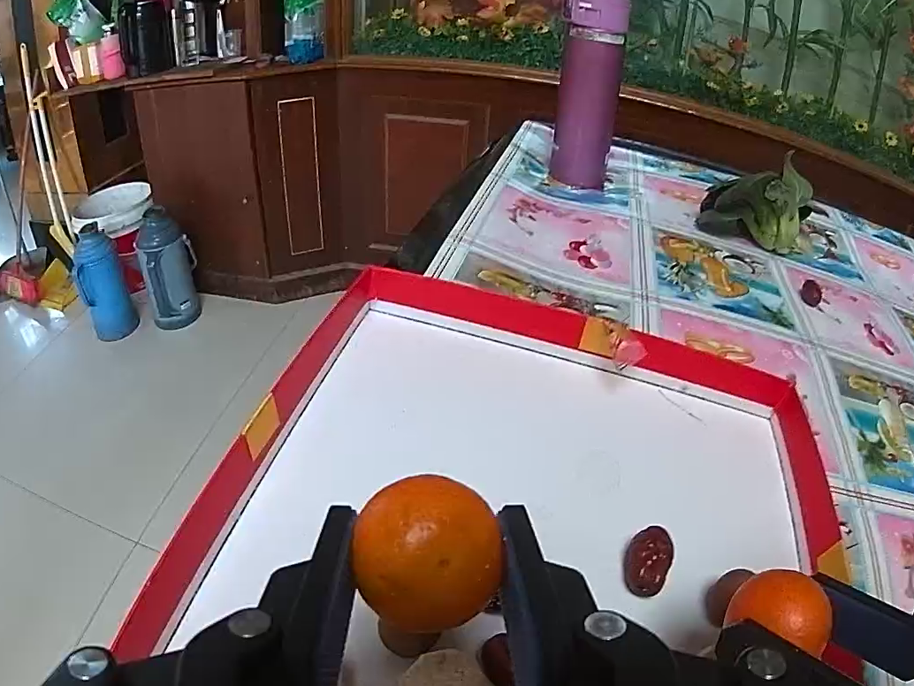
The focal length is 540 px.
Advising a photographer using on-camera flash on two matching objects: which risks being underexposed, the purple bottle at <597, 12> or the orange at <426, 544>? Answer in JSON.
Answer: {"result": "the purple bottle"}
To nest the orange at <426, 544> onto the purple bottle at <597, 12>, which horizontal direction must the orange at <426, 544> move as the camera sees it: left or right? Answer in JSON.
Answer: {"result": "right"}
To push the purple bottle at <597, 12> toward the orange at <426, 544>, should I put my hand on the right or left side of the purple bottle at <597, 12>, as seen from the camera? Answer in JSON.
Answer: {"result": "right"}
